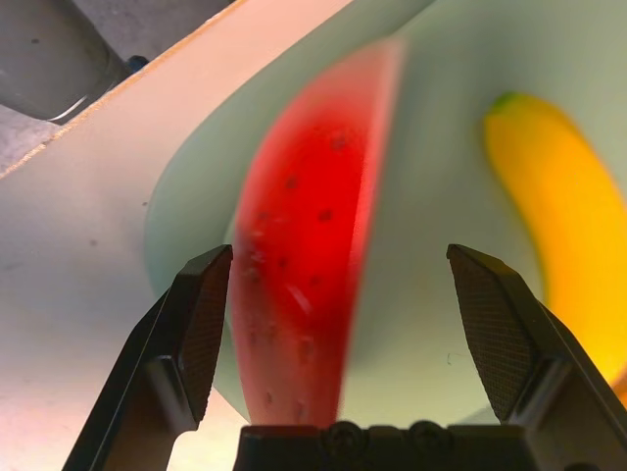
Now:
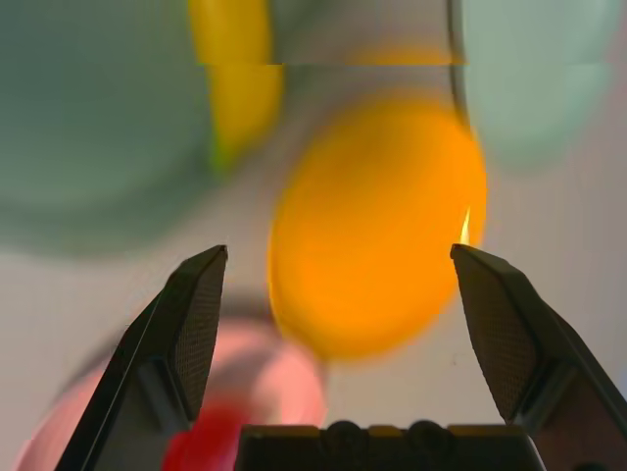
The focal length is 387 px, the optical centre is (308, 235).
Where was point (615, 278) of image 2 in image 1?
out of view
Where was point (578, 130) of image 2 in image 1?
out of view
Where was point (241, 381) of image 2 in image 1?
out of view
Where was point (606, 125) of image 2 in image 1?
out of view
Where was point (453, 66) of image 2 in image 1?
out of view
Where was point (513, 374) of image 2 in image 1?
on the gripper
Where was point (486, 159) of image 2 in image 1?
out of view
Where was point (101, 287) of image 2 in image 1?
out of view
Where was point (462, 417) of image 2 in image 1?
out of view
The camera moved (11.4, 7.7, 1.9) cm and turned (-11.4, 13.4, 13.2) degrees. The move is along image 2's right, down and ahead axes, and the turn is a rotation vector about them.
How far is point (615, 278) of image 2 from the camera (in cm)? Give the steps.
In image 1: out of view, so can't triangulate
Estimated depth ≈ 50.6 cm
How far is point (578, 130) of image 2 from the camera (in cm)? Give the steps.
In image 1: out of view, so can't triangulate
Estimated depth ≈ 35.8 cm
